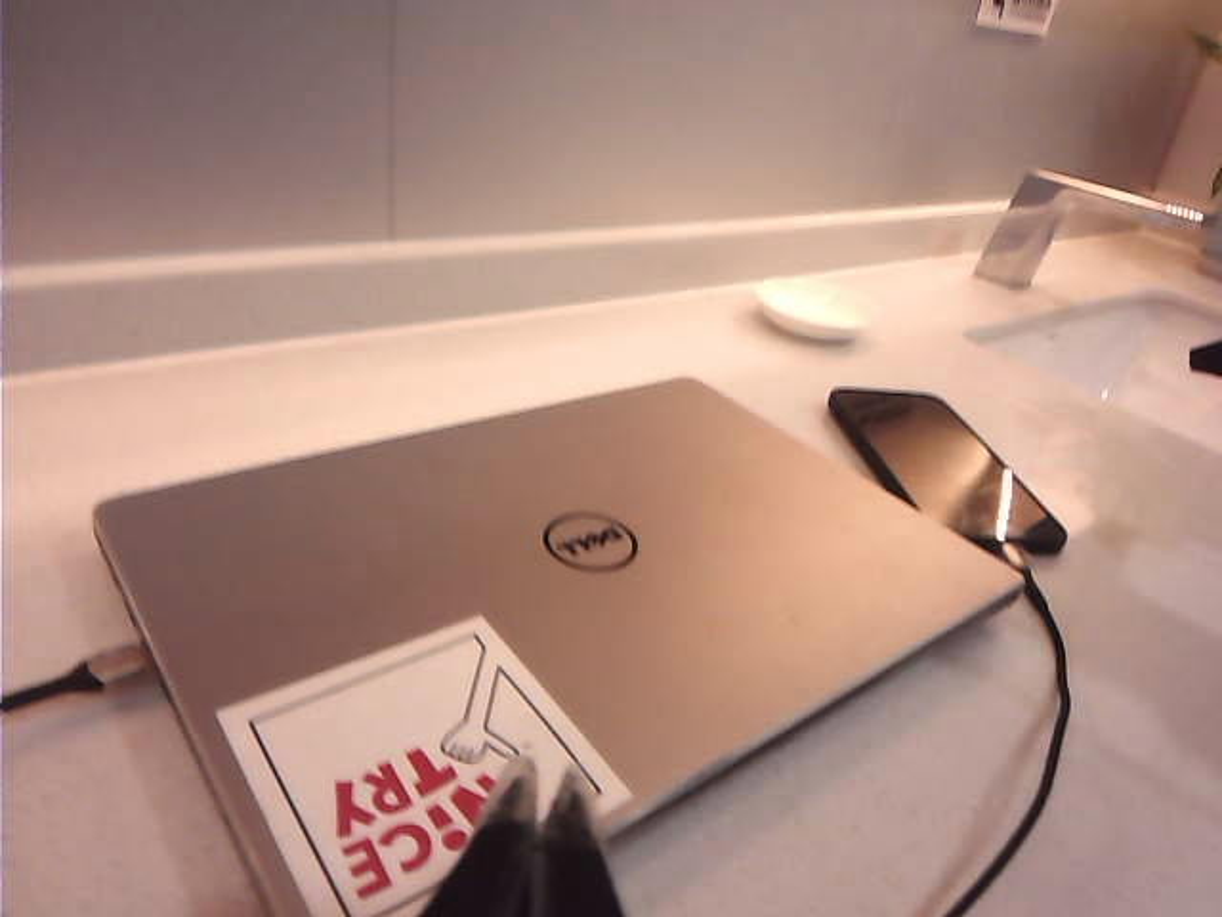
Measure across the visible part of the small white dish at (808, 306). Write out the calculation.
Physical size: about 9.0 cm
Edge pixels: (759, 298), (865, 319)
Size in the image = sqrt((865 - 759)^2 + (319 - 298)^2) = 108 px
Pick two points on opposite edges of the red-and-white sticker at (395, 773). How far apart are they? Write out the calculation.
Physical size: about 8.9 cm
Edge pixels: (274, 832), (553, 699)
Size in the image = sqrt((553 - 274)^2 + (832 - 699)^2) = 309 px
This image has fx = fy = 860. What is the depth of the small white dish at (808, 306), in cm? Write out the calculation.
Depth = focal length * physical size / size in the image = 860 * 9.0 / 108 = 71.7 cm
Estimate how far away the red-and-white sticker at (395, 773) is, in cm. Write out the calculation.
Depth = focal length * physical size / size in the image = 860 * 8.9 / 309 = 24.8 cm
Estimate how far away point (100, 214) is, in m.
0.456
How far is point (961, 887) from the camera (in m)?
0.271
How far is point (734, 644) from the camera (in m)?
0.322
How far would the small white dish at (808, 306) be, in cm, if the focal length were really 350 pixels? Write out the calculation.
Depth = focal length * physical size / size in the image = 350 * 9.0 / 108 = 29.2 cm
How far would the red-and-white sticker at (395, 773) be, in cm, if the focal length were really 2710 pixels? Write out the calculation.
Depth = focal length * physical size / size in the image = 2710 * 8.9 / 309 = 78.1 cm
